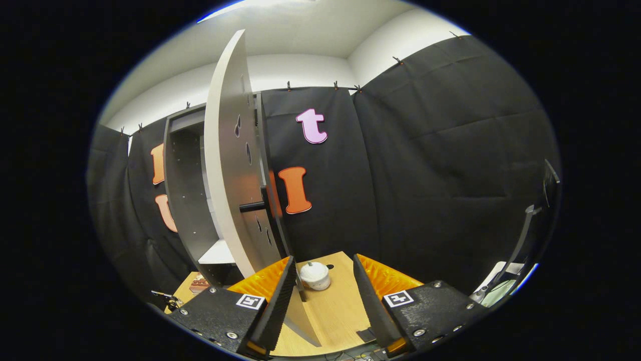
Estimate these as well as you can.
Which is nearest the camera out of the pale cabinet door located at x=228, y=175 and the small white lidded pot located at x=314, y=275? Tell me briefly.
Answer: The pale cabinet door is closest.
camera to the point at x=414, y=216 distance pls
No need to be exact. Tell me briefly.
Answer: Its depth is about 73 cm.
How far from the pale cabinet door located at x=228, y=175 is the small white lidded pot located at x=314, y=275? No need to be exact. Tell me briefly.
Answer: Approximately 53 cm.
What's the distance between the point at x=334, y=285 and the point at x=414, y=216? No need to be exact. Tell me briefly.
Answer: About 55 cm, straight-line.
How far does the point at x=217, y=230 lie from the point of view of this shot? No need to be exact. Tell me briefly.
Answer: About 54 cm.
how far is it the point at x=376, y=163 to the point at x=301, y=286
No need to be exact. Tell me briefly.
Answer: Roughly 81 cm in a straight line.
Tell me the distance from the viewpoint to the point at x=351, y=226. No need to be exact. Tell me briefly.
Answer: About 86 cm from the camera.
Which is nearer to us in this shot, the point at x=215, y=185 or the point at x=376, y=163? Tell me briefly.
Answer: The closer one is the point at x=215, y=185.
